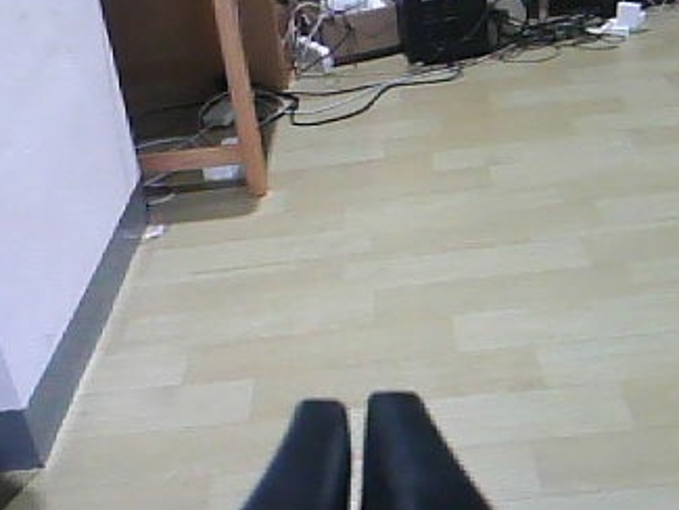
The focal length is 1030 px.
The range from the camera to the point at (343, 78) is three hundred fourteen centimetres.
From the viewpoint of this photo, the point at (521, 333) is one hundred seventy-eight centimetres away.
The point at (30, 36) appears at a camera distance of one hundred seventy-four centimetres.
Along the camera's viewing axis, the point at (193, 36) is three hundred seven centimetres out.
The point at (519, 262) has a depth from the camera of two hundred centimetres.
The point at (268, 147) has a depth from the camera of two hundred seventy-one centimetres.
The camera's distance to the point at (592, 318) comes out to one hundred seventy-nine centimetres.
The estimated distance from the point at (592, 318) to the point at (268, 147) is one hundred eighteen centimetres.
